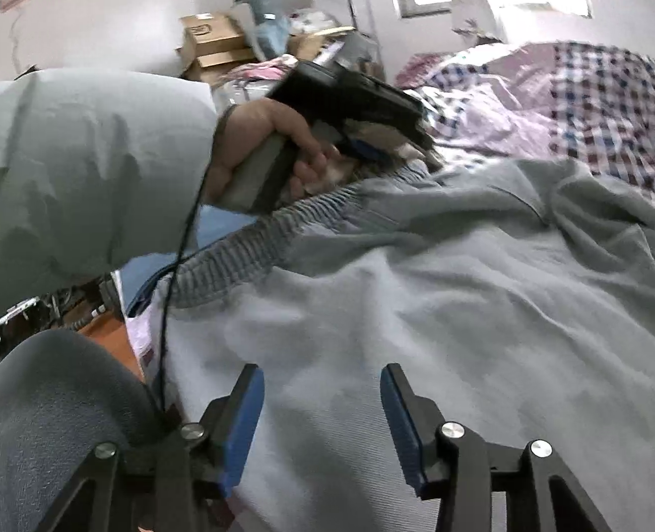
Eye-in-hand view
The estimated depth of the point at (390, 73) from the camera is 1.415 metres.
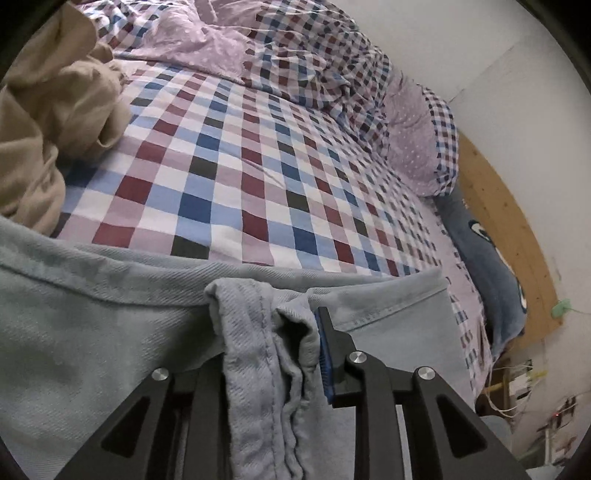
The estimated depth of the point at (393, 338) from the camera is 0.156 metres.
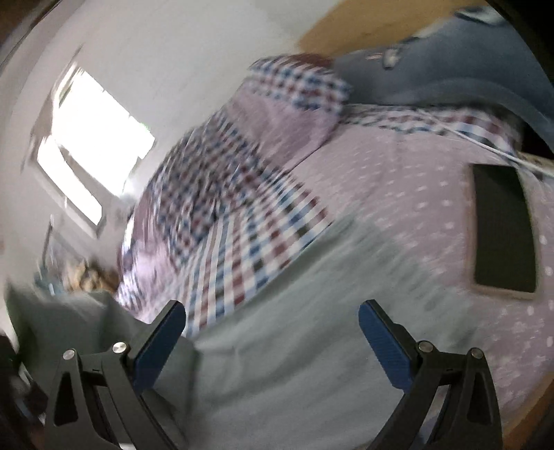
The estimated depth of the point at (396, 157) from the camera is 0.302 metres.
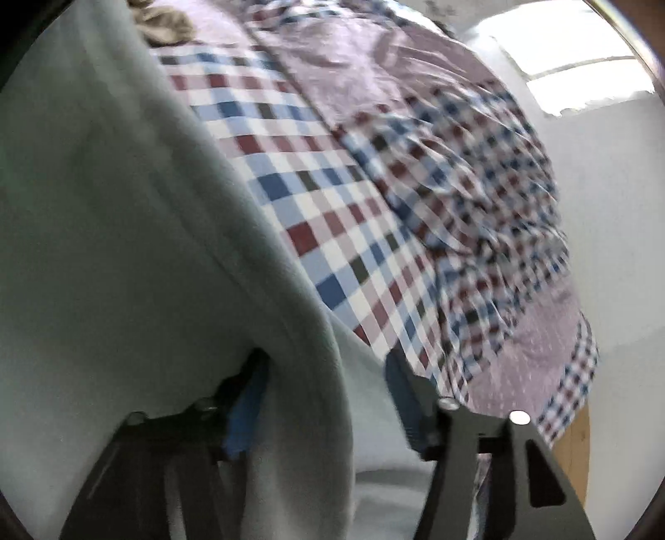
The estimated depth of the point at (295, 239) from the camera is 0.192 metres.
